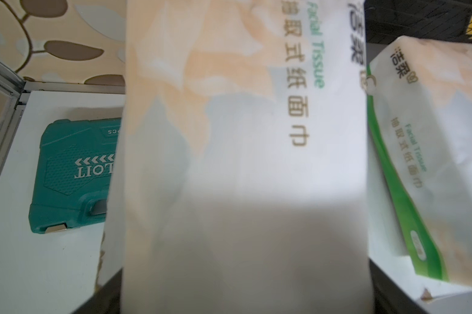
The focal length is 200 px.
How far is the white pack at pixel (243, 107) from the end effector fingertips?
2.6 inches
